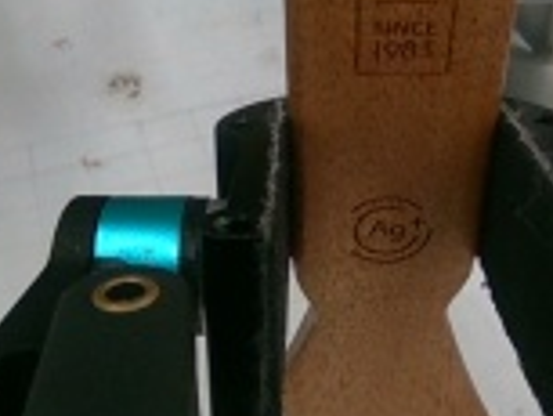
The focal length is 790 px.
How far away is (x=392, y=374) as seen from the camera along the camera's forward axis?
10.6 centimetres

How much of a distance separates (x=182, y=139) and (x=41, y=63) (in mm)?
97

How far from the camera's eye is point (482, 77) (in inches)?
3.46

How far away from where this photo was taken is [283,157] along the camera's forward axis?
0.087 m

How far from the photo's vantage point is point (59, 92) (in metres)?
0.371

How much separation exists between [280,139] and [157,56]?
1.039ft

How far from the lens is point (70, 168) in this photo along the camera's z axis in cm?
33.4

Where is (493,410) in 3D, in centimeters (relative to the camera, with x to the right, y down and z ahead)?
(6.8, 6.3, 25.0)

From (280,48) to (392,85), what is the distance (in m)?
0.320

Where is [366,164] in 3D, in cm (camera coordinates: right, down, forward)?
(1.0, -0.5, 9.1)

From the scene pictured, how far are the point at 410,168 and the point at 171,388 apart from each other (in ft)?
0.146

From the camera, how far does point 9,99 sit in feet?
1.212

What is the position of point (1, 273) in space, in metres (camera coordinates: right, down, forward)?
(-0.100, 0.023, 0.295)

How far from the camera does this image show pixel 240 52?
391 millimetres

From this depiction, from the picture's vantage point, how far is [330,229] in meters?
0.094

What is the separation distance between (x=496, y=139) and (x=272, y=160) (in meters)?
0.028

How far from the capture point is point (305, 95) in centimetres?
8.8
